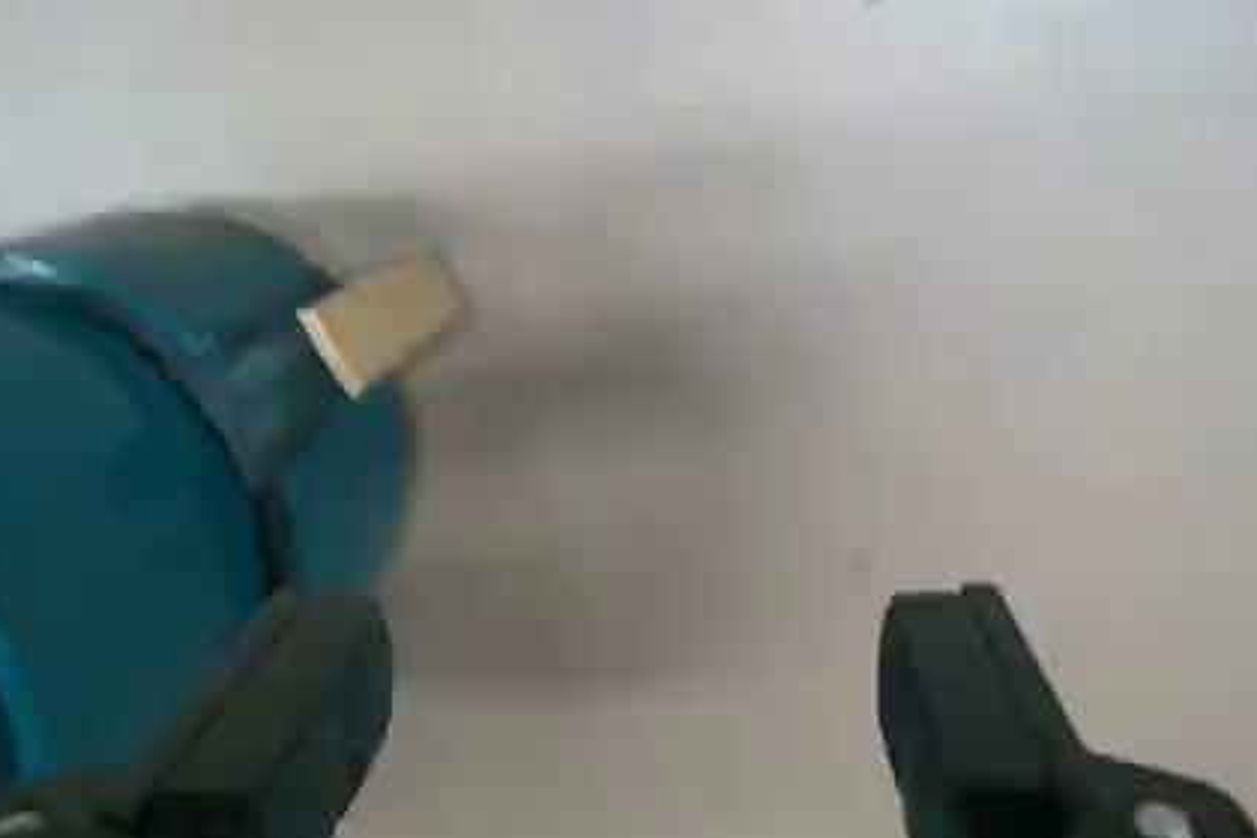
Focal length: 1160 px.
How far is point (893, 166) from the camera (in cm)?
52.2
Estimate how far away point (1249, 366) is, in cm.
52.9
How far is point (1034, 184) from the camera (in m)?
0.52
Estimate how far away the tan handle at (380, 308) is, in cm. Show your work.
Real span ≈ 4.1 cm
Opposite edges: (362, 275), (408, 359)
Apparent span = sqrt((408 - 362)^2 + (359 - 275)^2) = 96 px
Distance = focal length * real span / apparent span = 1160 * 4.1 / 96 = 49.5 cm
